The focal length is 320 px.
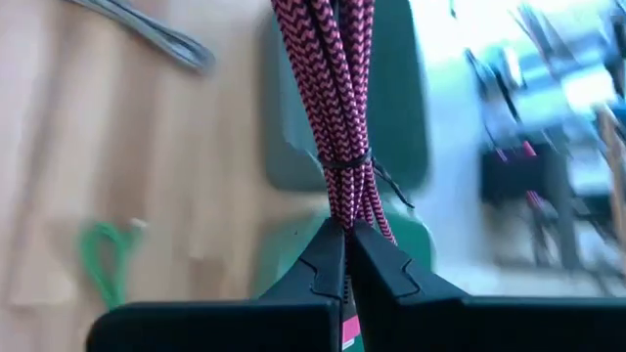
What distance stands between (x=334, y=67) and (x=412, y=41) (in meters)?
0.379

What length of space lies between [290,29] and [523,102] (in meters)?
3.443

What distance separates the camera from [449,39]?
8.405ft

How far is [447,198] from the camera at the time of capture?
2264mm

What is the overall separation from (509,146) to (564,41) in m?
1.093

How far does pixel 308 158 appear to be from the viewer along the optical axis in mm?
290

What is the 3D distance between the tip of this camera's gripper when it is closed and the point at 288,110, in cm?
22.9

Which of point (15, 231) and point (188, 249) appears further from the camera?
point (188, 249)

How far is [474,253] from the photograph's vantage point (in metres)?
2.412

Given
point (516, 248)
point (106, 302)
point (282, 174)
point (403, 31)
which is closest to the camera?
point (106, 302)

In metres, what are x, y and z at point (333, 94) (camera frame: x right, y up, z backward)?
(0.004, 0.021, -0.082)

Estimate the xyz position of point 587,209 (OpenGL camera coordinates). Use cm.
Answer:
(198.7, -25.2, -232.3)

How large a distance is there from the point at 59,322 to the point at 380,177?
361 millimetres

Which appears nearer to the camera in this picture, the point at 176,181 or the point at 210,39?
the point at 176,181

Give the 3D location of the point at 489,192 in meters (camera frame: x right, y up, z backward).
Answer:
(1.363, -0.130, -2.522)

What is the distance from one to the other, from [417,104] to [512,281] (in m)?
3.012

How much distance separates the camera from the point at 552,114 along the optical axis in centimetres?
270.7

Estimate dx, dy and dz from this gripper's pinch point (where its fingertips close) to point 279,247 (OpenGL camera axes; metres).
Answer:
(-0.051, -0.054, -0.211)

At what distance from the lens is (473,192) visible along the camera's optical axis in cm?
251.1

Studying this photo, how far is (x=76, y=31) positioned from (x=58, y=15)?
0.054ft

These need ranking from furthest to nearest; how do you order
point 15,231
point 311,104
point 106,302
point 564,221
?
1. point 564,221
2. point 106,302
3. point 15,231
4. point 311,104

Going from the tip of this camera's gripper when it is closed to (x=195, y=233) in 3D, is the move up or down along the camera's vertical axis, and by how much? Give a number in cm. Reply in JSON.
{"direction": "down", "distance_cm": 3.9}

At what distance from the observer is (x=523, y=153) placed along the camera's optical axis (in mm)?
2410

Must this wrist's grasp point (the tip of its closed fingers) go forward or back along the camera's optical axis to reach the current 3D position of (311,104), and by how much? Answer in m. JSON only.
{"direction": "back", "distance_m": 0.024}

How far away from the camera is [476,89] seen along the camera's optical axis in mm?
2772

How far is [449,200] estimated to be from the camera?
2.270 m
